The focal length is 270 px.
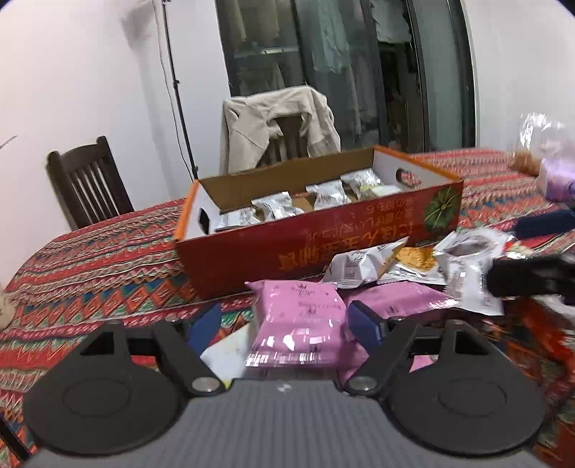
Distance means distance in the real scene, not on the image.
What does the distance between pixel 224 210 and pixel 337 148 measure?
926 millimetres

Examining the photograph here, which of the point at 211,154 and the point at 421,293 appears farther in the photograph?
the point at 211,154

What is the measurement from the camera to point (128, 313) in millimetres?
253

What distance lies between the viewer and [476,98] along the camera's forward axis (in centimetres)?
190.8

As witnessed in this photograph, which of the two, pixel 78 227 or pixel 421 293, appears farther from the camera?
pixel 78 227

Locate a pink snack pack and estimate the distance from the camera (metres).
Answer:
(299, 320), 0.148 metres

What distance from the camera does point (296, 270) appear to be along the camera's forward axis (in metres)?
0.270

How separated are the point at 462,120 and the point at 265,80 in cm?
194.4

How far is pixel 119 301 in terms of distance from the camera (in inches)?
10.75

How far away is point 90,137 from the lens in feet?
2.634

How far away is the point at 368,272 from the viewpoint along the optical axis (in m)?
0.207

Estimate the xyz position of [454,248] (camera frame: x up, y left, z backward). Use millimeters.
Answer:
(-9, -177, -242)

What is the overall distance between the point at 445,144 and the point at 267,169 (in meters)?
2.512

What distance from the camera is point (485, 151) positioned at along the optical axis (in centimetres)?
63.7

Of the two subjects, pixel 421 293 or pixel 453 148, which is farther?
pixel 453 148

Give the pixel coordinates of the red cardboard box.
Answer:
(316, 248)

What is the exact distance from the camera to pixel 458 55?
1.729 metres

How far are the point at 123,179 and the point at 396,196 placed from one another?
1.253 metres

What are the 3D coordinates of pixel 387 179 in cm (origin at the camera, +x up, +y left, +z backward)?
(10.3, -17.4, -43.2)
